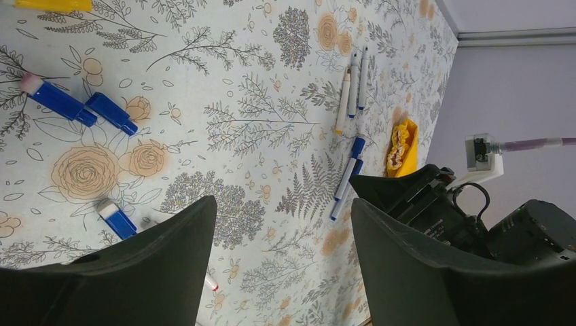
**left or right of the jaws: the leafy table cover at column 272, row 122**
left

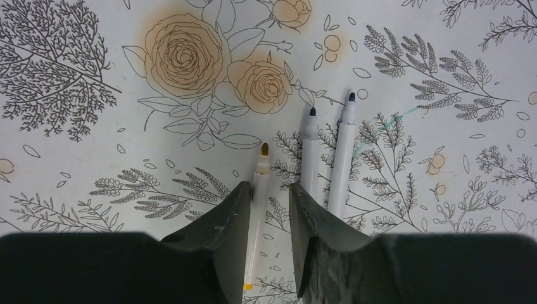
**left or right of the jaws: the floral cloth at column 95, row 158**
left

